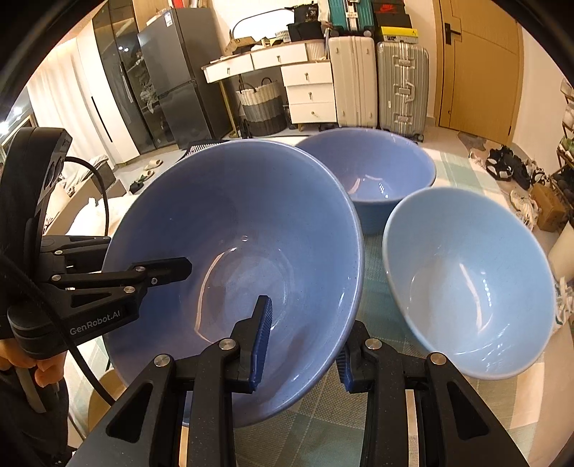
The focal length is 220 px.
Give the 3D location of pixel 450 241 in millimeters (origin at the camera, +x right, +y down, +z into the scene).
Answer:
(162, -6, 191)

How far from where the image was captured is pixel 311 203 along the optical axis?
0.456ft

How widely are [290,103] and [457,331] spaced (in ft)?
6.066

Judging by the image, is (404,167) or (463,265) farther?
(404,167)

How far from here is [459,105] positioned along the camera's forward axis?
4.450 ft

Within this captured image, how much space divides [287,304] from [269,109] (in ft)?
6.348

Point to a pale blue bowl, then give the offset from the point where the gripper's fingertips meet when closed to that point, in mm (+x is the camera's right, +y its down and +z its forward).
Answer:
[470, 284], offset (188, 4, 52)

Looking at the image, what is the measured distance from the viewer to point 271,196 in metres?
0.164

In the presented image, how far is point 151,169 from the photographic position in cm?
194.3

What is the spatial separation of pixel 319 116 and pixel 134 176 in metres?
2.171

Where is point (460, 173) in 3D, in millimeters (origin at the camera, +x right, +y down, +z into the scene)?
(327, -148, 331)

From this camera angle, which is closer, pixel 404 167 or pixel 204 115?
pixel 404 167

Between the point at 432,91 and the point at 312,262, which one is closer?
the point at 312,262

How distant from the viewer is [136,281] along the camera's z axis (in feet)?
0.361

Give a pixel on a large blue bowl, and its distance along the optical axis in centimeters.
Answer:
(237, 259), 18.8 centimeters

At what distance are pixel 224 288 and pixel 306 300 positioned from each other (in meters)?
0.075

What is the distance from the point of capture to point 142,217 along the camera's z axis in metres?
0.137

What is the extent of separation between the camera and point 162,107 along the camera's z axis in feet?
5.376

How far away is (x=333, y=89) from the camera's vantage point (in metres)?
1.323
